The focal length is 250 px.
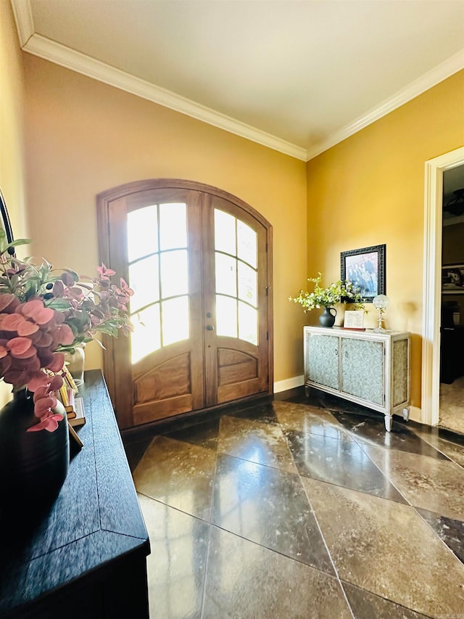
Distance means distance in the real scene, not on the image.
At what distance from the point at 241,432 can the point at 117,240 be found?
201 centimetres

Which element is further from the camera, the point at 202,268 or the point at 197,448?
the point at 202,268

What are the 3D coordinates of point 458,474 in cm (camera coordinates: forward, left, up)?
(170, -151, -110)

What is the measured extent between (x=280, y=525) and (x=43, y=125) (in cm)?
309

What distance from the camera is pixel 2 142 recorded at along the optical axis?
121cm

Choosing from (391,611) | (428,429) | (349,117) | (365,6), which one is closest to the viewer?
(391,611)

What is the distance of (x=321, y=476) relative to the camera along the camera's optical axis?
5.62ft

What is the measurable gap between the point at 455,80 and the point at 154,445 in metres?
3.87

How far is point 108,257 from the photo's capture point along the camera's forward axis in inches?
84.0

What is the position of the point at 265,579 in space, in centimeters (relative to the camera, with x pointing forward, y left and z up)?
(109, -14, -115)

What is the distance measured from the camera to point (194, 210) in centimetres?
251

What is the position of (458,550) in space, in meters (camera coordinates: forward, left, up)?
(1.20, -1.06, -1.13)

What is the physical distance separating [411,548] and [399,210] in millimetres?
2571

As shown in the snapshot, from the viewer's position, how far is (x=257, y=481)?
1674 millimetres

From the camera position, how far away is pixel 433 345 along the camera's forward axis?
2277mm

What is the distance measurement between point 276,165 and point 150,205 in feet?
5.62

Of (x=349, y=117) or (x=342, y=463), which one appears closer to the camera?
(x=342, y=463)

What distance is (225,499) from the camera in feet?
5.01

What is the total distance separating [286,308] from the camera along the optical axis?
10.6 ft

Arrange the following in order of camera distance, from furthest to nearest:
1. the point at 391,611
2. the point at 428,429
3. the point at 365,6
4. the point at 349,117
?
the point at 349,117 → the point at 428,429 → the point at 365,6 → the point at 391,611

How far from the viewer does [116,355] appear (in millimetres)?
2188

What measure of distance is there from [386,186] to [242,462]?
9.44ft
